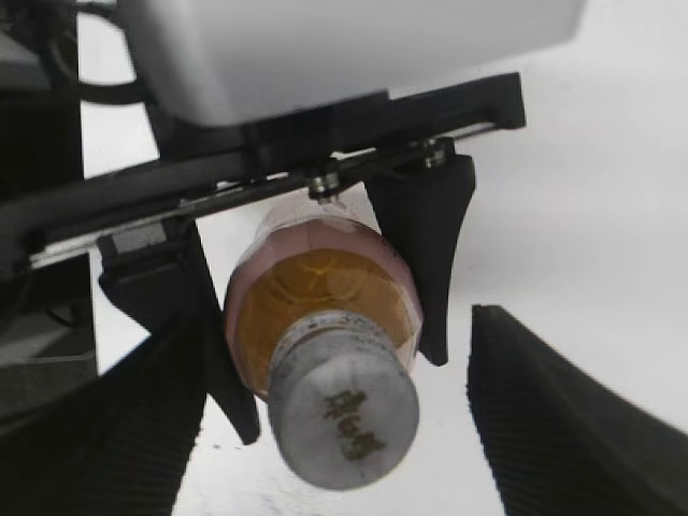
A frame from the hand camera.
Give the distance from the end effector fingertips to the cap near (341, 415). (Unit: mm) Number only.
23

